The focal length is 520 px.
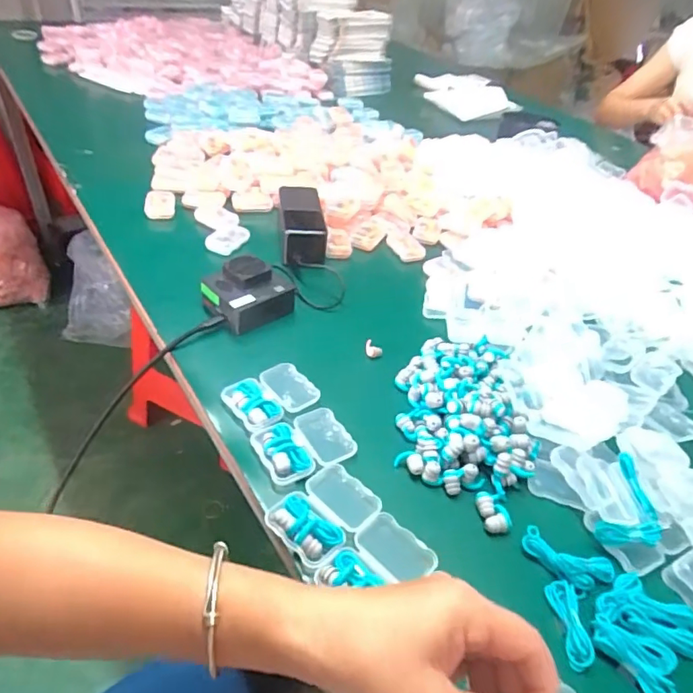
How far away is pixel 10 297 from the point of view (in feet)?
5.466

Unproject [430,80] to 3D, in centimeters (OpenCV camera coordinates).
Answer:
(21.7, -68.3, 132.8)

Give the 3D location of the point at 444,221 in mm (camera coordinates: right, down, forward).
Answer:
(140, -180, 741)

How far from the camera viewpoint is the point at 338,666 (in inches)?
9.05

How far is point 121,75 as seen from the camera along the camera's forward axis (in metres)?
1.177

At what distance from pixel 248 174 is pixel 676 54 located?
1.076m

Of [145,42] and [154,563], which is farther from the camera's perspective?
[145,42]

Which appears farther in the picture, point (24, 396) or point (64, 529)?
point (24, 396)

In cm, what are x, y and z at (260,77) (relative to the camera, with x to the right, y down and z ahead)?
(-19.5, -60.6, 116.4)

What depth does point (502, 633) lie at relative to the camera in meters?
0.243

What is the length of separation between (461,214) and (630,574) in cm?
51.5

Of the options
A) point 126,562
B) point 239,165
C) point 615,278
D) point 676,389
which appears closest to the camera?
point 126,562

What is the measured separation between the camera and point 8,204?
185.7 cm

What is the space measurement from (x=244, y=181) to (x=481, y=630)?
0.668 meters

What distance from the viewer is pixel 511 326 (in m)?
0.562

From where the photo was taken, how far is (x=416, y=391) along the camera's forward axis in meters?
0.483

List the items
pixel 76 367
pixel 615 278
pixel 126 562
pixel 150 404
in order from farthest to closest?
pixel 76 367
pixel 150 404
pixel 615 278
pixel 126 562

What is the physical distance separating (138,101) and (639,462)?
106.9 centimetres

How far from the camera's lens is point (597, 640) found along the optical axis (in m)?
0.336

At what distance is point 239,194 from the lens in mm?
750

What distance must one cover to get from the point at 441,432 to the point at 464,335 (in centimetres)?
14.1

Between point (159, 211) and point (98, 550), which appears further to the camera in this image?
point (159, 211)

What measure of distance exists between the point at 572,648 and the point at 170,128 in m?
0.934
